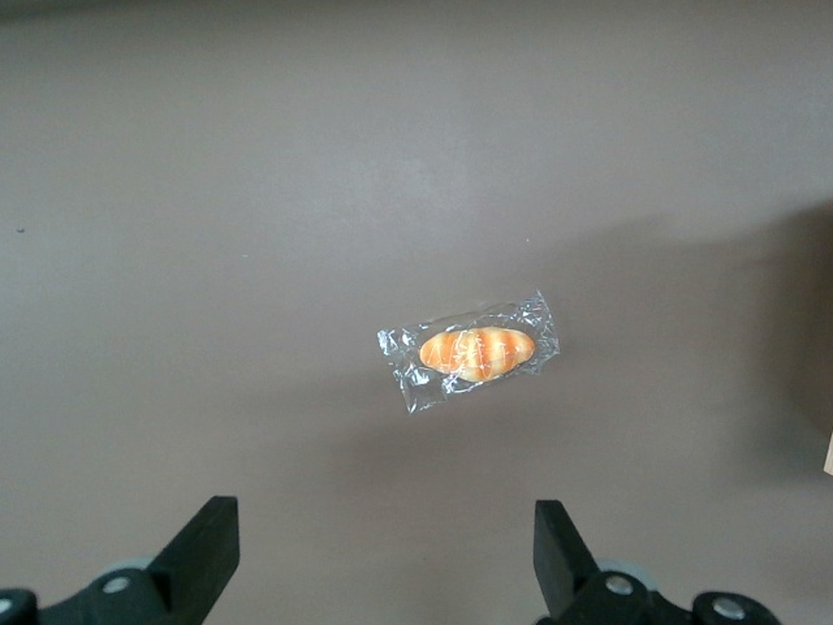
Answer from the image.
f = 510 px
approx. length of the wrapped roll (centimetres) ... 14
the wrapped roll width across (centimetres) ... 6
